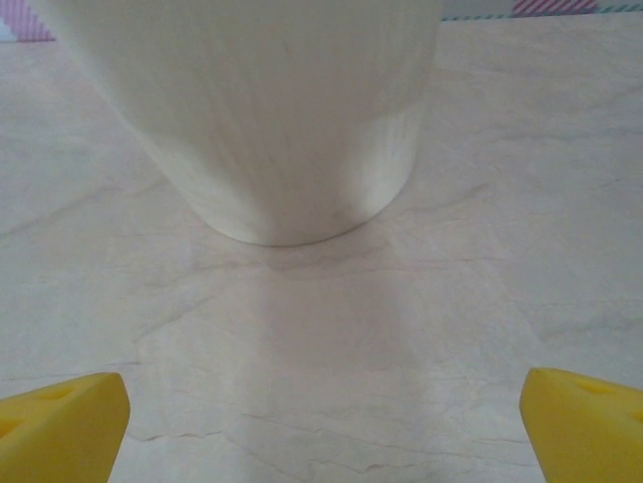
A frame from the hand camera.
Quick one: depth of the spot at column 318, row 394?

24.9 cm

What's the spatial distance between the spot at column 236, row 395 and the spot at column 61, row 28?

21.9 cm

depth from camera for the spot at column 61, row 28

17.2 cm

The spot at column 236, row 395 or the spot at column 398, row 244: which one is nearer the camera?

the spot at column 236, row 395

How far is the spot at column 215, row 363 located from the spot at column 442, row 307?

16.0 cm

